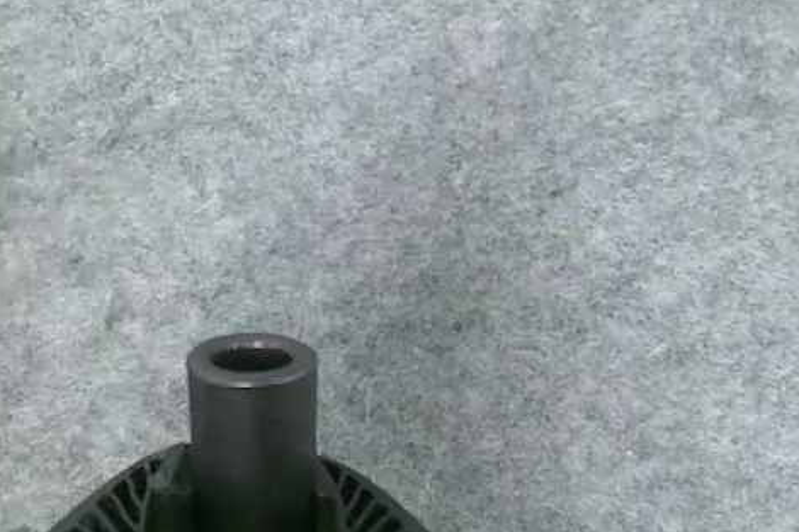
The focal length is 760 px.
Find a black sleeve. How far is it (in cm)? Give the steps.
Location: (252, 417)
Edges: (192, 464), (315, 464)
Size in the image = 315 − 192 = 123 px
Actual size ≈ 1.9 cm
Distance from the camera = focal length × actual size ÷ size in the image = 760 × 1.9 ÷ 123 = 11.7 cm
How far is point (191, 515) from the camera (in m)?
0.12
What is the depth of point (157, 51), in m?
0.28
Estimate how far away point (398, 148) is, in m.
0.26
